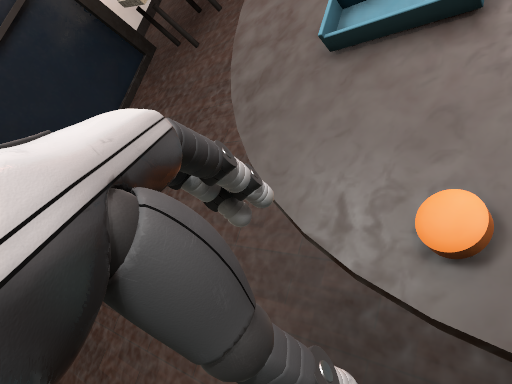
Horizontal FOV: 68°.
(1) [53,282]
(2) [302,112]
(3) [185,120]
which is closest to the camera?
(1) [53,282]

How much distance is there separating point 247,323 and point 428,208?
272mm

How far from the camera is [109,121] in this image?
10.6cm

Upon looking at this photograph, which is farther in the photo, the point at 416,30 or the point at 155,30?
the point at 155,30

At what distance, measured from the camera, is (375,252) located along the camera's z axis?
361 millimetres

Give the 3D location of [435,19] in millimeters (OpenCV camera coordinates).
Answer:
(204, -196, 430)

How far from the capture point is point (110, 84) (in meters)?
3.072

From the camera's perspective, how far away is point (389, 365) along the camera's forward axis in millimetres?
1037

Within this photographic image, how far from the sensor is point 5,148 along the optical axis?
78 millimetres

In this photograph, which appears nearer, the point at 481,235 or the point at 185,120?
the point at 481,235

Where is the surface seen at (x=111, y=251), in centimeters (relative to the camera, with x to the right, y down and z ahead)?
(-3.0, 1.3, 8.0)

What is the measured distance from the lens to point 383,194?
0.382 metres

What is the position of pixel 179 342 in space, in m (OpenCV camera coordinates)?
(-0.018, 0.036, 0.090)

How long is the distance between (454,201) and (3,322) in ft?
1.071

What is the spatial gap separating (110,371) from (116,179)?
2046mm

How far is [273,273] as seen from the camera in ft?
4.694

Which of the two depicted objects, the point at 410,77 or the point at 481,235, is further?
the point at 410,77

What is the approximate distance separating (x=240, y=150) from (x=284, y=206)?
145.5 centimetres

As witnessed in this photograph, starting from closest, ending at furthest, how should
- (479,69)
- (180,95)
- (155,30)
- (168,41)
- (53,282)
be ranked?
1. (53,282)
2. (479,69)
3. (180,95)
4. (168,41)
5. (155,30)

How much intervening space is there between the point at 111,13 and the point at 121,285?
3479 mm

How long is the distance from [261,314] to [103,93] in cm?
327.6

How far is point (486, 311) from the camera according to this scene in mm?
284

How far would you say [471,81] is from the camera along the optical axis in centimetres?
37.2
